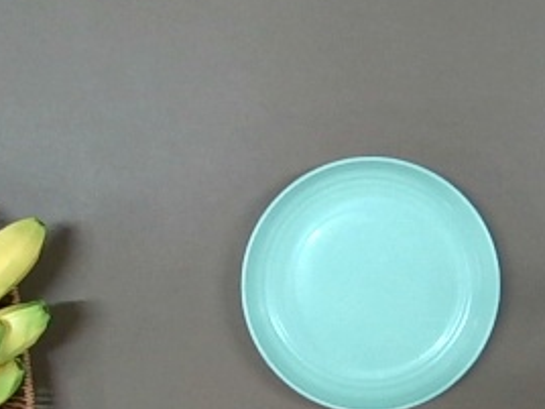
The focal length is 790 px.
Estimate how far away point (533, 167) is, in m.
0.616
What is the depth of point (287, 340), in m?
0.625
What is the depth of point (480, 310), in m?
0.610
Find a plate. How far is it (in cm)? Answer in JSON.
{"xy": [369, 273], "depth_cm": 62.4}
